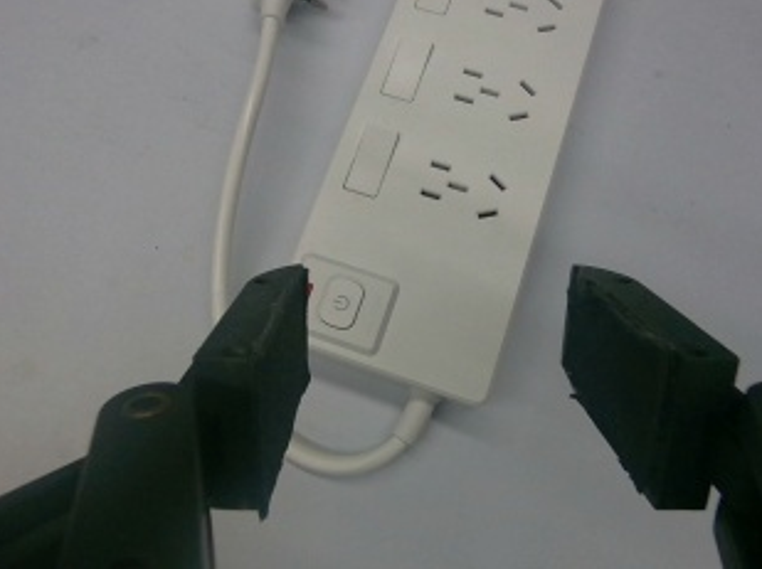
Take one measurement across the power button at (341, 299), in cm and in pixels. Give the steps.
Actual span: about 1.7 cm
Opposite edges: (335, 326), (346, 280)
Apparent span = sqrt((346 - 335)^2 + (326 - 280)^2) = 47 px
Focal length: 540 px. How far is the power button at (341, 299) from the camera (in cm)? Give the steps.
Depth = focal length * actual span / apparent span = 540 * 1.7 / 47 = 19.5 cm
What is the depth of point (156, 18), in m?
0.26
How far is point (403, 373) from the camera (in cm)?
19.1
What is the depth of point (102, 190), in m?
0.24
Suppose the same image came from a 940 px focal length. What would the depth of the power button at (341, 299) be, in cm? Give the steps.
Depth = focal length * actual span / apparent span = 940 * 1.7 / 47 = 34.0 cm
